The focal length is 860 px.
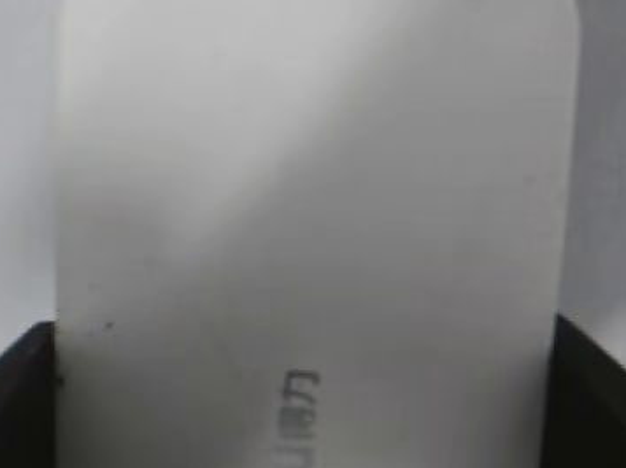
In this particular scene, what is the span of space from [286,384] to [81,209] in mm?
33

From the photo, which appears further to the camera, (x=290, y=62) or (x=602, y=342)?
(x=602, y=342)

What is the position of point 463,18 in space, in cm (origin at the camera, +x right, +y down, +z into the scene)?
(1.8, -2.5, 10.1)

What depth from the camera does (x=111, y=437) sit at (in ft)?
0.35

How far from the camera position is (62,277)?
106mm

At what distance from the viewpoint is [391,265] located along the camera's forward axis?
105 mm

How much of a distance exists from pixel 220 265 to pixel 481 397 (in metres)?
0.04

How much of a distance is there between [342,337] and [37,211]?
0.08 meters

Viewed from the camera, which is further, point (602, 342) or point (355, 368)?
point (602, 342)

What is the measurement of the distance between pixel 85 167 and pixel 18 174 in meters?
0.06

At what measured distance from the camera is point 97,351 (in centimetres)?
10.6

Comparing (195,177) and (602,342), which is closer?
(195,177)

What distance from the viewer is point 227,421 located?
107mm

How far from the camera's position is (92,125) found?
4.07 inches

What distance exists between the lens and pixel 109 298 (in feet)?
0.35

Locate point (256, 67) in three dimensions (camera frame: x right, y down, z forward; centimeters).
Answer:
(-0.7, -2.0, 10.2)

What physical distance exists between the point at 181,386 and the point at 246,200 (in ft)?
0.08

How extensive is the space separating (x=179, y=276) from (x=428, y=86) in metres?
0.04

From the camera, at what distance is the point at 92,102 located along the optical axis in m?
0.10

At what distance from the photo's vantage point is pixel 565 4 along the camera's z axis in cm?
10.1

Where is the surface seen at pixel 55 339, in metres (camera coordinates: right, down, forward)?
(-0.032, 0.013, 0.109)
